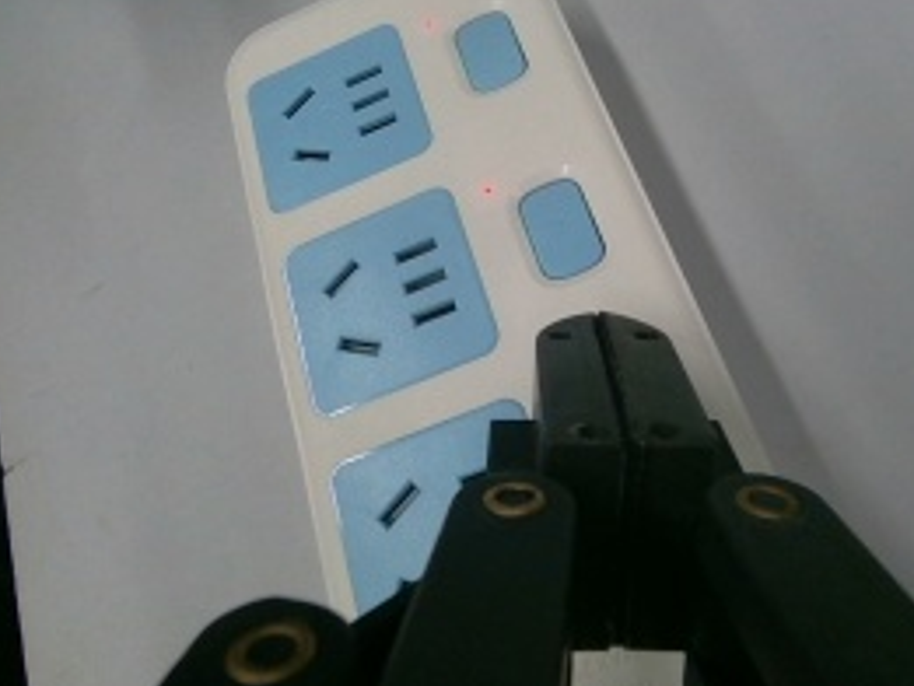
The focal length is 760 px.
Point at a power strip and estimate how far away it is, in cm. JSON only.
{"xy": [453, 218], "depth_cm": 13.5}
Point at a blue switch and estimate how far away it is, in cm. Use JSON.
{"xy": [562, 229], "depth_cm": 13.0}
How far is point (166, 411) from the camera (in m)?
0.17
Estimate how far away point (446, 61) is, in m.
0.15
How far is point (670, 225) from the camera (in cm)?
15.7
